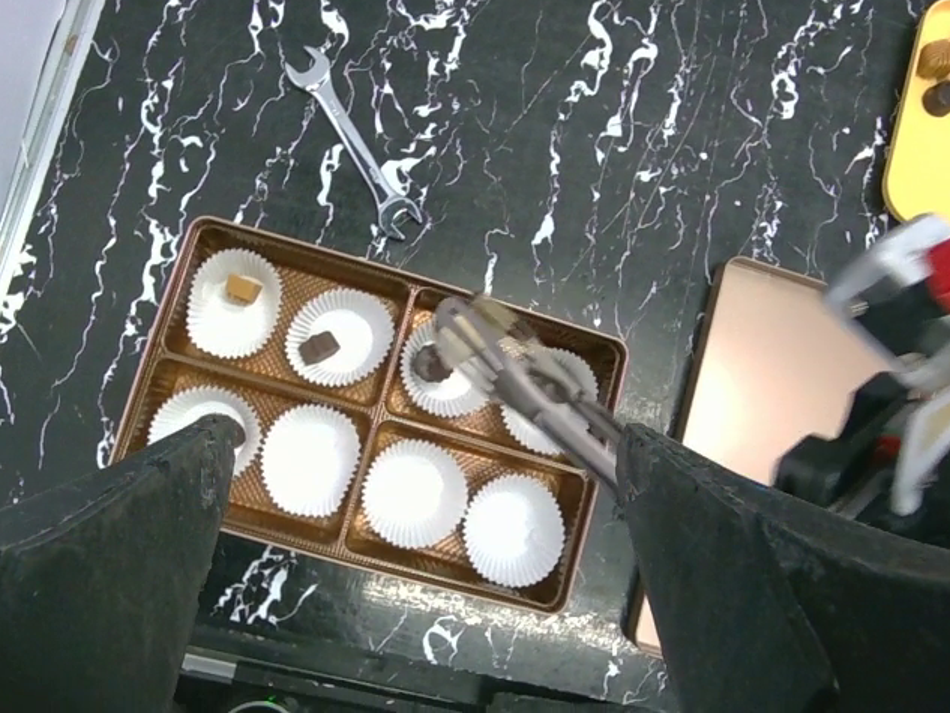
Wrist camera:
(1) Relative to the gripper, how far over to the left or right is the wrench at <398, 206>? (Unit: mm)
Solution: Left: 25 millimeters
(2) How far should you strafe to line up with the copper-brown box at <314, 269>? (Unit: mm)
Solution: Left: 84 millimeters
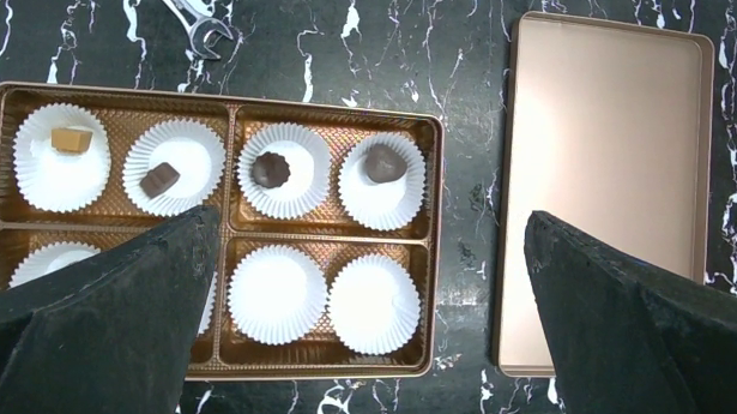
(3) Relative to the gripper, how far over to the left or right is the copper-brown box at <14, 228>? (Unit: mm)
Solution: Left: 247 millimeters
